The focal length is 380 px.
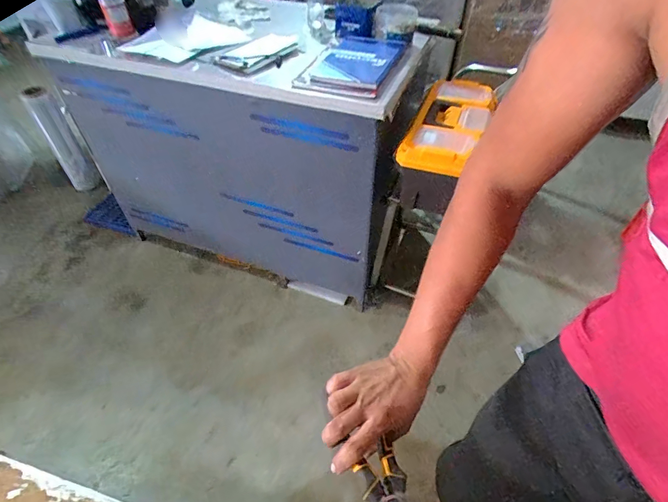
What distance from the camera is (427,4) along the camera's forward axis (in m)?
2.070

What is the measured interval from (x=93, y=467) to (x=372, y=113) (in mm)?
1340

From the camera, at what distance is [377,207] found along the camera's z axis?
1.173m

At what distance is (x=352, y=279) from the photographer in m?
1.446

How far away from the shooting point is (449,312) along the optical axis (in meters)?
0.463

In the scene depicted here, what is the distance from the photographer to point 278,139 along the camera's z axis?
1.102m

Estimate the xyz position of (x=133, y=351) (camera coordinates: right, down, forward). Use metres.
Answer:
(-0.749, 0.376, 1.433)

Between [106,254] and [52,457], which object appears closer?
[52,457]

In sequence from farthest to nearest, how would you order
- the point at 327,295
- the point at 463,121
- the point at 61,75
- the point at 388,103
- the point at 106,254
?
the point at 106,254, the point at 327,295, the point at 61,75, the point at 463,121, the point at 388,103

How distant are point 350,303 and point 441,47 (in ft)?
5.005

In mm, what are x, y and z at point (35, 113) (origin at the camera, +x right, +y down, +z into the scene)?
(-1332, -614, 1709)

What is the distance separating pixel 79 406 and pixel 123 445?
26.4cm

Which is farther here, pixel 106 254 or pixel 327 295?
pixel 106 254

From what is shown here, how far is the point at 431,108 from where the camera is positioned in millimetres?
1067

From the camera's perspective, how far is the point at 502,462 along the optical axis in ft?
2.027

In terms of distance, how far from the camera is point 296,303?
159.5 cm

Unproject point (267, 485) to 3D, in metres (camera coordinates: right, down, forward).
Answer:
(-0.195, 0.688, 1.123)

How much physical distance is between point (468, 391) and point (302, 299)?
28.65 inches

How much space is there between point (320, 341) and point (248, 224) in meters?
0.529

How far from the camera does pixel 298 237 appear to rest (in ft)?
4.379

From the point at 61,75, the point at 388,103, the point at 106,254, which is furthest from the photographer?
the point at 106,254

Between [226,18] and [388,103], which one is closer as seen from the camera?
[388,103]

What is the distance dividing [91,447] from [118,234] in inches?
40.93
